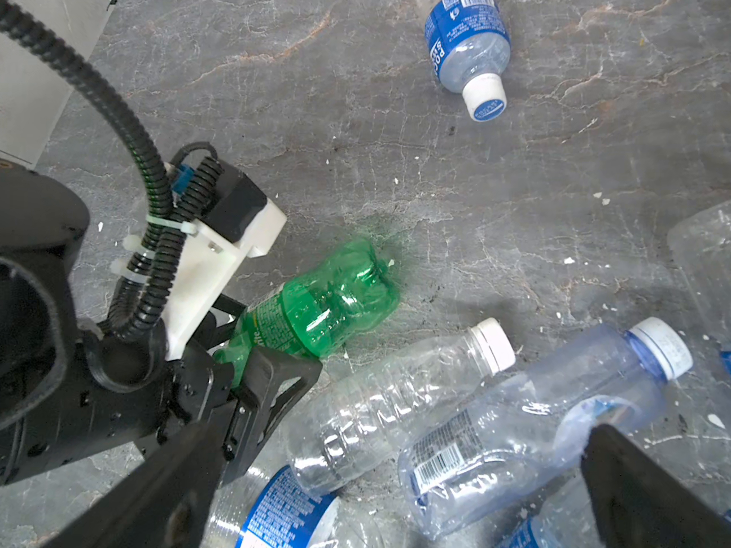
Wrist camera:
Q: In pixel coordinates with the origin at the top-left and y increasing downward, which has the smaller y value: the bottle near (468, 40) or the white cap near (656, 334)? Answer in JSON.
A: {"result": "the bottle"}
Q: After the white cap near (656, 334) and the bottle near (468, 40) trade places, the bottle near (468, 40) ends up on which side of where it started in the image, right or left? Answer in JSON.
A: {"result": "right"}
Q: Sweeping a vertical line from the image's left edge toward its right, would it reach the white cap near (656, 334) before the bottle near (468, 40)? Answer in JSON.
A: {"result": "no"}
